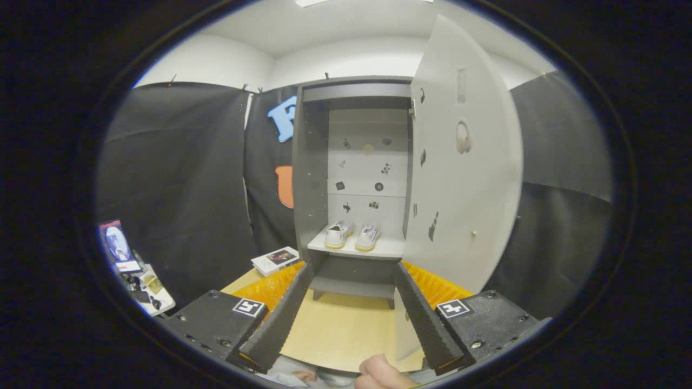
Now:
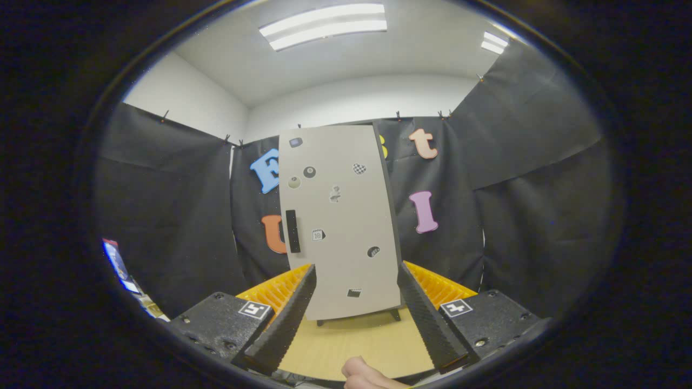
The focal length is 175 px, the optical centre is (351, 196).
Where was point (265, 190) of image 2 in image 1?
[282, 138]
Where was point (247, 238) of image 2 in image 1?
[258, 190]
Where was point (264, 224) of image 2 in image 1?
[277, 175]
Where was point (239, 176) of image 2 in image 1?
[255, 124]
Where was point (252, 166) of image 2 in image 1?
[270, 114]
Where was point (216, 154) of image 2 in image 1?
[231, 104]
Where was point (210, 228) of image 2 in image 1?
[219, 181]
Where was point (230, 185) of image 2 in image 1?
[244, 133]
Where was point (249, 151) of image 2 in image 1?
[268, 98]
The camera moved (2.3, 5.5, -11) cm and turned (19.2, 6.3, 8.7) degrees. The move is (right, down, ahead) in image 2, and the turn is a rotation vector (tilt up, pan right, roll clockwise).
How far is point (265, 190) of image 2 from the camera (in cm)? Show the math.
Match in image 1: (282, 138)
Lens distortion: too large to triangulate
Estimated depth: about 111.7 cm
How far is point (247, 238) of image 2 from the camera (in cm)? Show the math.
Match in image 1: (258, 190)
Lens distortion: too large to triangulate
Estimated depth: about 103.6 cm
